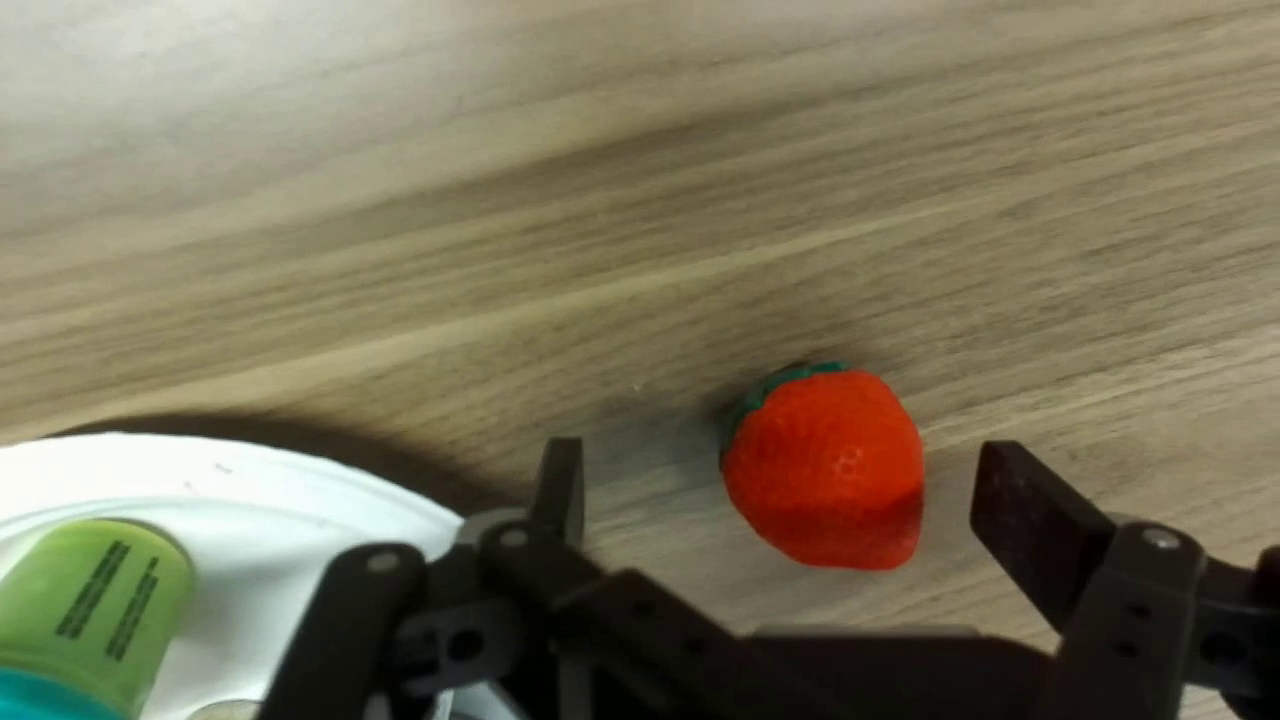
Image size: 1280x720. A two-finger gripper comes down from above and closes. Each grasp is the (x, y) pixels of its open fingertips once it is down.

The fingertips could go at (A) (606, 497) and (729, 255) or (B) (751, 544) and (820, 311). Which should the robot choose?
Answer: B

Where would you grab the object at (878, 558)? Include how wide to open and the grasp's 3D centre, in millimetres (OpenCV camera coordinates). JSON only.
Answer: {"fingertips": [[689, 501], [932, 368]], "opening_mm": 67, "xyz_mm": [40, 18, 179]}

